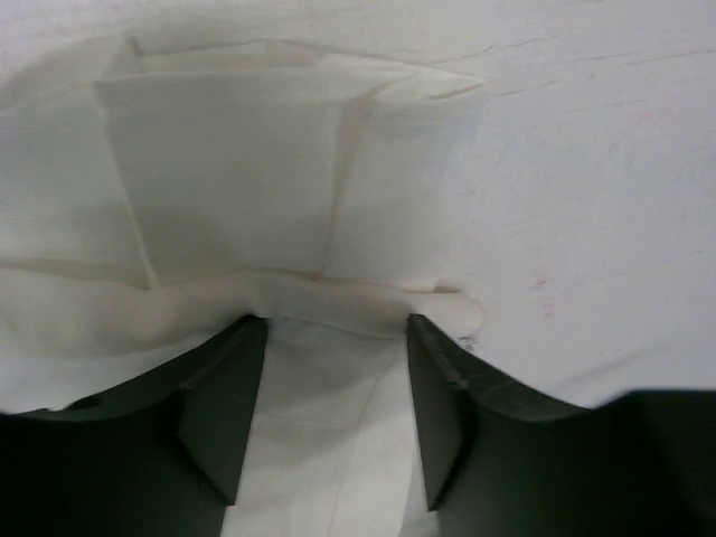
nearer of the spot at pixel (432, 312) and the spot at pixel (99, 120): spot at pixel (99, 120)
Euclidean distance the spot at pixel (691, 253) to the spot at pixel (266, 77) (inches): 8
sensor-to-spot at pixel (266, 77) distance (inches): 4
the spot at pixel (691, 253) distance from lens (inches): 8
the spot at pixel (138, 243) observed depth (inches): 5
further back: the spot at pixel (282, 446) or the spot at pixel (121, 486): spot at pixel (282, 446)
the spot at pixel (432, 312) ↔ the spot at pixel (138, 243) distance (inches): 4
